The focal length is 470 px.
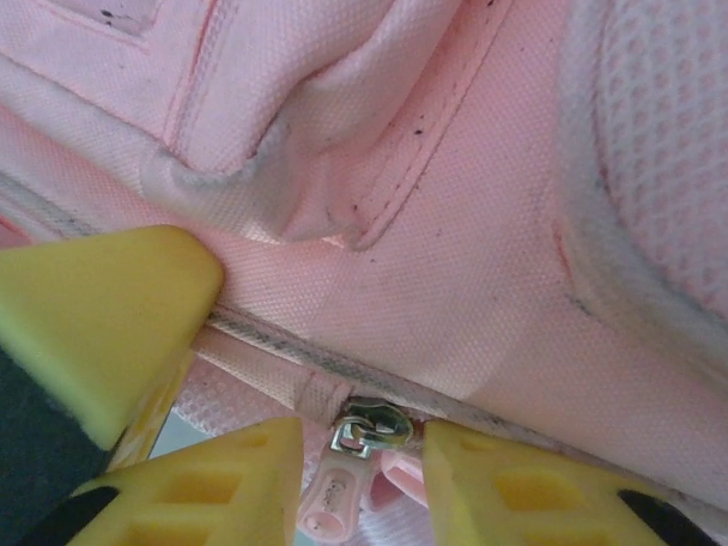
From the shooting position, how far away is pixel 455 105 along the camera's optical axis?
70 mm

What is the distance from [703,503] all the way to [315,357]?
6.5cm

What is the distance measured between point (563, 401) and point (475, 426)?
16mm

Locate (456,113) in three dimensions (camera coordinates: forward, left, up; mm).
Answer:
(70, -14, 24)

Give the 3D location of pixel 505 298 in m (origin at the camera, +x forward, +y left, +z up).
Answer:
(0.071, -0.022, -0.004)

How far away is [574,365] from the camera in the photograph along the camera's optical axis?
7.1 cm

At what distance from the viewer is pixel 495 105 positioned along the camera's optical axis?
7.0cm

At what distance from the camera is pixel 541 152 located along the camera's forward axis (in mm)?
66

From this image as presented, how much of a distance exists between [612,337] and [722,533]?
3.4 cm

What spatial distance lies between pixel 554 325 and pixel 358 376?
0.035 metres

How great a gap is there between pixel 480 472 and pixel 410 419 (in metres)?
0.020

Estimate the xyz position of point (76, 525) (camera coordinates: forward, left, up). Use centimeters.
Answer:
(5.6, 3.5, -3.1)

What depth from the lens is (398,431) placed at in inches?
3.40

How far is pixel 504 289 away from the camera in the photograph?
7.1cm

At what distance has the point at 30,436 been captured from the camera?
0.062m

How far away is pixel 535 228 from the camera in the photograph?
0.225 feet

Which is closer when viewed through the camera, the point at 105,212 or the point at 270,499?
the point at 270,499

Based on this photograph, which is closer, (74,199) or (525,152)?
(525,152)

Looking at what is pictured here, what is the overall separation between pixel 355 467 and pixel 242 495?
1.25 inches

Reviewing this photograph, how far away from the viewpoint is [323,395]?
8.7cm
